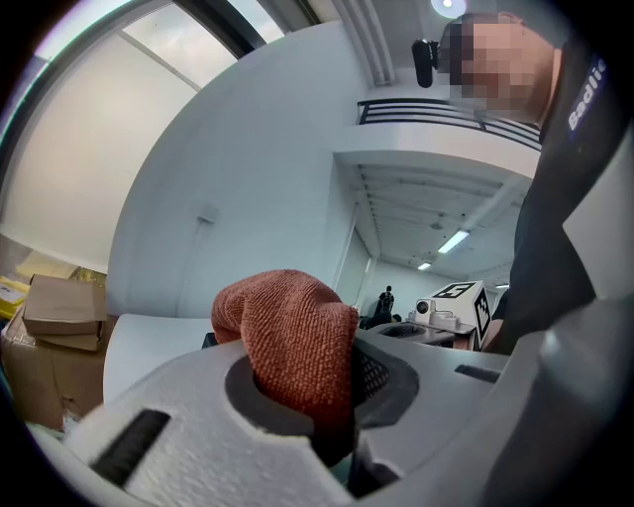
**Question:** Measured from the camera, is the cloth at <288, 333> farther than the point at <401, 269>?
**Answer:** no

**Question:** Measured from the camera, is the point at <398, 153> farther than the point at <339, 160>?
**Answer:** no

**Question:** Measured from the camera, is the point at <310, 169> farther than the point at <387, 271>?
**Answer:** no

